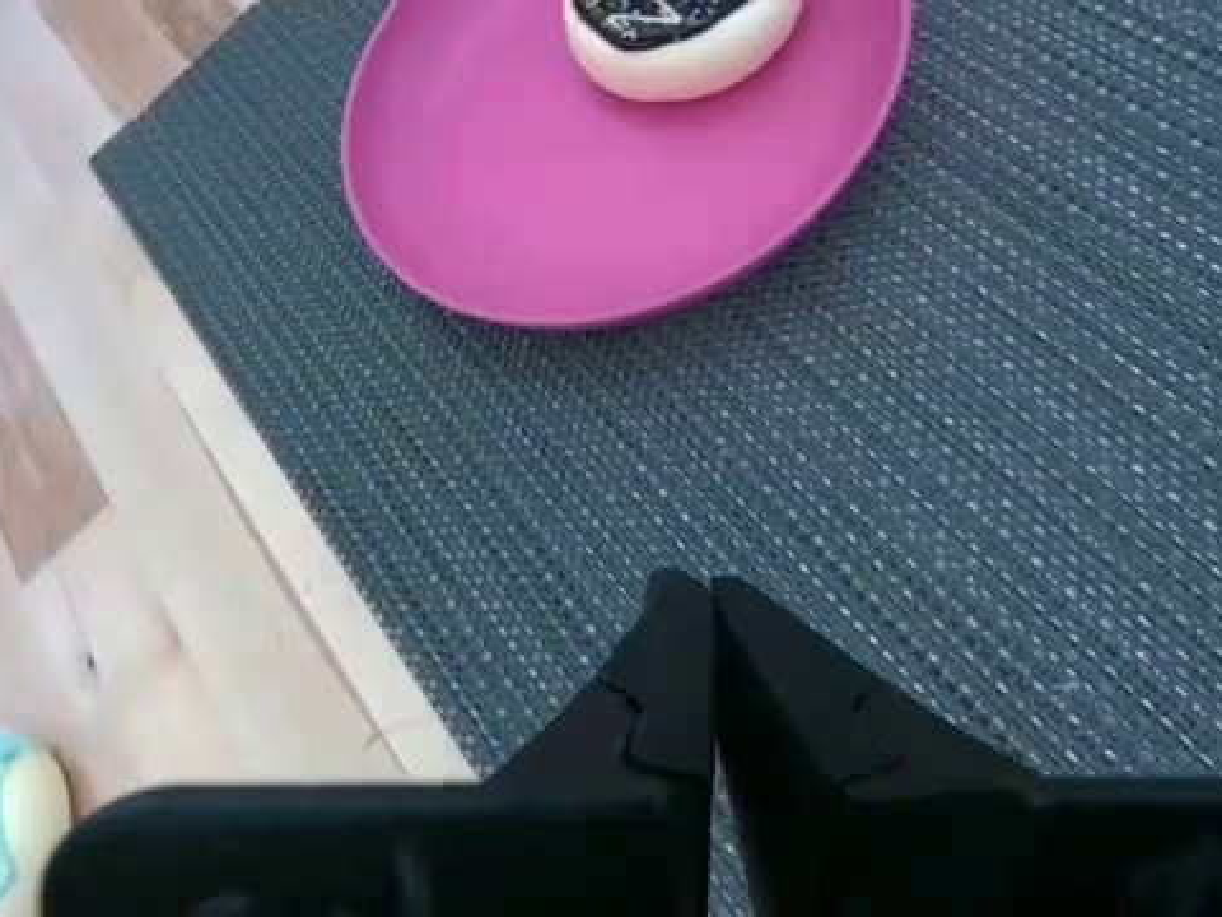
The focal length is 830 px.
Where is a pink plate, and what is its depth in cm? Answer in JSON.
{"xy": [561, 205], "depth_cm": 28.5}
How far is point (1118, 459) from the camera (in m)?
0.215
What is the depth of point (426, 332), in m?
0.292
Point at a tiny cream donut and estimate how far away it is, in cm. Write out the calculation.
Location: (663, 49)
Opposite edges: (574, 50), (775, 50)
Span in the image = 775 − 574 = 201 px
Real span ≈ 6.5 cm
Distance = focal length × real span / span in the image = 830 × 6.5 / 201 = 26.8 cm
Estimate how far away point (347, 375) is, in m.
0.296
